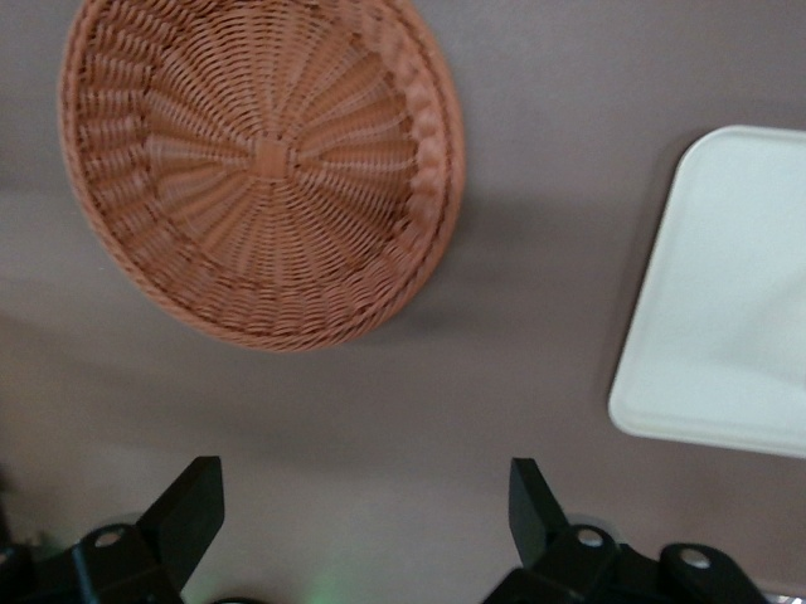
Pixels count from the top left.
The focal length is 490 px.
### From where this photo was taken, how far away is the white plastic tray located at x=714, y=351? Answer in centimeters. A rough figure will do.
It's 42 cm away.

